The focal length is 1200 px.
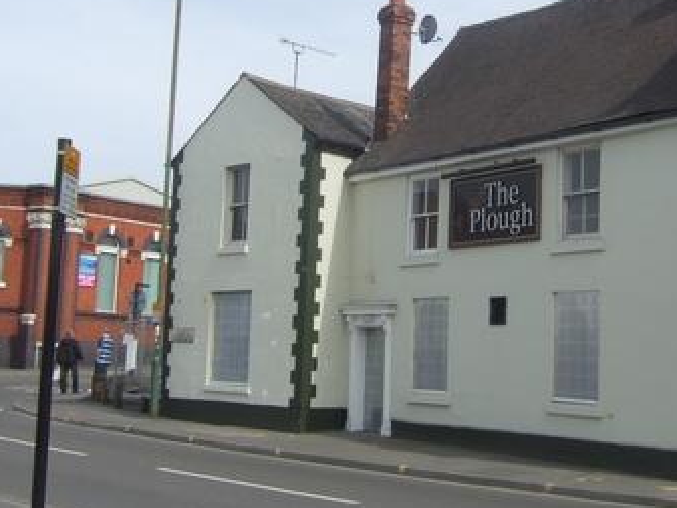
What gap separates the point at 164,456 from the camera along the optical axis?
65.5ft

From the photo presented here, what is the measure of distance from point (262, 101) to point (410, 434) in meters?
8.28

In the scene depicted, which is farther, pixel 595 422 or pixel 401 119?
pixel 401 119

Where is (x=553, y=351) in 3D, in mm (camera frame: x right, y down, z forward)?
(3657, 1665, 20482)

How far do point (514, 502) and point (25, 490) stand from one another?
6.01 meters

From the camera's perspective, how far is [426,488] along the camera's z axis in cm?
1692

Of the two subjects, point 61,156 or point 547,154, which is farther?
point 547,154

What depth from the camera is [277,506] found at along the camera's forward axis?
14.1 metres

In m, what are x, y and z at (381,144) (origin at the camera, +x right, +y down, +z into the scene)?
(0.93, -2.37, 25.87)

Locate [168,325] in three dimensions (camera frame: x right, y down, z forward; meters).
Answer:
(-3.95, 1.64, 28.66)

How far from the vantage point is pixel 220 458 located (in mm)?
20371

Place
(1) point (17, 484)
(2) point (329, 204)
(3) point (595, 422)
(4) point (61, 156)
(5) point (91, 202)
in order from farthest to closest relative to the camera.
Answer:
(5) point (91, 202) → (2) point (329, 204) → (3) point (595, 422) → (1) point (17, 484) → (4) point (61, 156)

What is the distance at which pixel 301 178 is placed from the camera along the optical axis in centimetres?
2544

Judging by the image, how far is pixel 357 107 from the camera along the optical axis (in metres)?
29.4

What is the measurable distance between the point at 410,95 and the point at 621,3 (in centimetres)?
563

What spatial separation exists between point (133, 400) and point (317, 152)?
887cm

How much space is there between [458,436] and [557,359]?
282 centimetres

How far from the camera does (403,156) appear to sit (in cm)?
2440

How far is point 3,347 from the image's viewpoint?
46331 mm

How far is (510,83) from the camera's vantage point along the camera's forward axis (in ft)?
78.8

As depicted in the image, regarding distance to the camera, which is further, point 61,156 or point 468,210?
point 468,210

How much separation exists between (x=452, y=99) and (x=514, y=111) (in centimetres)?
297

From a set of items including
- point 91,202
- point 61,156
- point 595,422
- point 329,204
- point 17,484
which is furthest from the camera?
point 91,202
